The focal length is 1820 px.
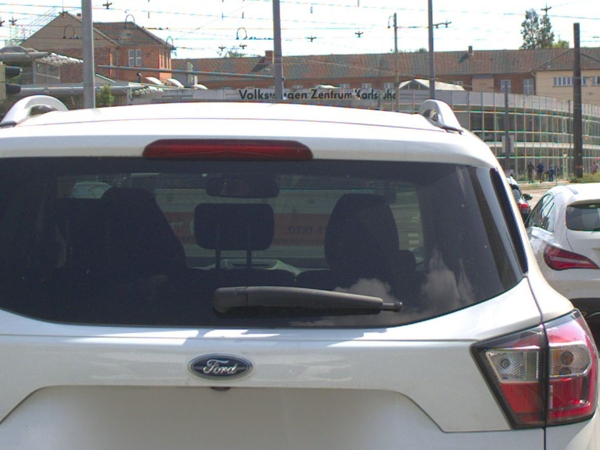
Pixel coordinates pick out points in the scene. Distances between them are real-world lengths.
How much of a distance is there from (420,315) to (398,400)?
0.57 ft

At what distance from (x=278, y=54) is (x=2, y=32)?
44.9 metres

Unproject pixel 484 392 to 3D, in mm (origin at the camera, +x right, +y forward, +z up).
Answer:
(365, 3628, -330)

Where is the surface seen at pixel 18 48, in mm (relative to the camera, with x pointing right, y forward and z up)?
(-4278, 27587, 2657)

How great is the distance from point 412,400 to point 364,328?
170 millimetres

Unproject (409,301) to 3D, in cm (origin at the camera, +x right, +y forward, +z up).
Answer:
(22, 367, -15)

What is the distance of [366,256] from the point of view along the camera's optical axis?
369 centimetres

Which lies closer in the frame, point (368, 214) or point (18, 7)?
point (368, 214)

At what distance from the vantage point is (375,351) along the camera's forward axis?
3614 mm

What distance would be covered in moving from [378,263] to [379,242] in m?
0.04

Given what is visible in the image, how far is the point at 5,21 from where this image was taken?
27.7 m

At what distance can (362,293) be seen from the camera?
12.0 ft

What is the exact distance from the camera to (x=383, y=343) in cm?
364

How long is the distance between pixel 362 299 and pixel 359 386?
0.18 meters

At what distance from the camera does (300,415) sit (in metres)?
3.57

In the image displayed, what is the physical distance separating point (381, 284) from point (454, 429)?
0.32 metres

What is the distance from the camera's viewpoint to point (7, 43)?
90.8 ft

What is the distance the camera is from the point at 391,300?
11.8ft

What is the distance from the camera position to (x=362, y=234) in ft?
11.9
